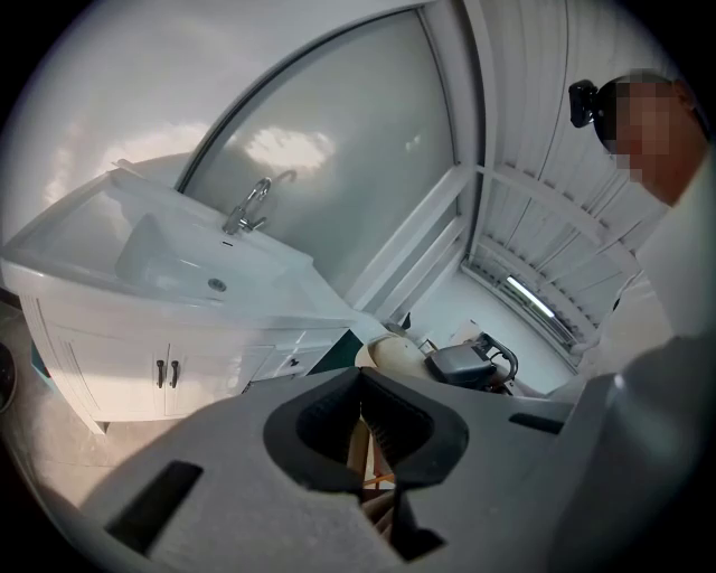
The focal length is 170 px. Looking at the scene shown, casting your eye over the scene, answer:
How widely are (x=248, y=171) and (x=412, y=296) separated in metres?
3.152

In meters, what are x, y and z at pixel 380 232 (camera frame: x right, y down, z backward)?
(0.207, -0.501, -1.518)

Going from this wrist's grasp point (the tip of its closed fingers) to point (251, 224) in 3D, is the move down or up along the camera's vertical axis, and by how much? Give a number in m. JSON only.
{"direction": "up", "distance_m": 0.303}

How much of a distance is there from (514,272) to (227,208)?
4.400 metres

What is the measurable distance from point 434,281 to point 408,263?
1205mm

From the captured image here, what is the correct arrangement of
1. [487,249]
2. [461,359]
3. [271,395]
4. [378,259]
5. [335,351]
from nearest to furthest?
[271,395]
[461,359]
[335,351]
[378,259]
[487,249]

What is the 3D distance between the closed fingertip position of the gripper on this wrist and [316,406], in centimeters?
5.2

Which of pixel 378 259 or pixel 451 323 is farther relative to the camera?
pixel 451 323

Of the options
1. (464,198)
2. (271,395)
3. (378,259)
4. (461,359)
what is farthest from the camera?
(464,198)

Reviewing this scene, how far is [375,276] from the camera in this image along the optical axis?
173.6 centimetres

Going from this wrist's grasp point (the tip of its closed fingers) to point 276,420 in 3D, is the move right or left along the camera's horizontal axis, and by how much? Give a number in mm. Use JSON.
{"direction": "left", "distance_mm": 40}

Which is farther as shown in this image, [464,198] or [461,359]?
[464,198]

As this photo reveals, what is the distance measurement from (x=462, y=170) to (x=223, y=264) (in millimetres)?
2308

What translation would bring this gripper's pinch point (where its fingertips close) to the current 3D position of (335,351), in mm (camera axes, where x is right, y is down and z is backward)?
(-158, 368, -921)

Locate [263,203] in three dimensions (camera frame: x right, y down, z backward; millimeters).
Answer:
(-480, -420, -738)

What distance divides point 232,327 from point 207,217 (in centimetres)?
48.4

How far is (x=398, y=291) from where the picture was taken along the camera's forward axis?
8.699ft

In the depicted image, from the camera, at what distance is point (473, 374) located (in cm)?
11.8

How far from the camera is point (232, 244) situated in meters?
0.547

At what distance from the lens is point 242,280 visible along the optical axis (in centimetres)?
62.1

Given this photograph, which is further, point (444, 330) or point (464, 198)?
point (444, 330)

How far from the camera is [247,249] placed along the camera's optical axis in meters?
0.603

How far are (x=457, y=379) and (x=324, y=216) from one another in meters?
1.103

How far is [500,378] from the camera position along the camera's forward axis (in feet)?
0.469

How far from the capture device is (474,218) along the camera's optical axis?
2488 millimetres

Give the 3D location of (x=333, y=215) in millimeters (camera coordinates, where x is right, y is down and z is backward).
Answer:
(-165, -473, -1075)

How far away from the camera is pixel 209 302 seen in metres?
0.254
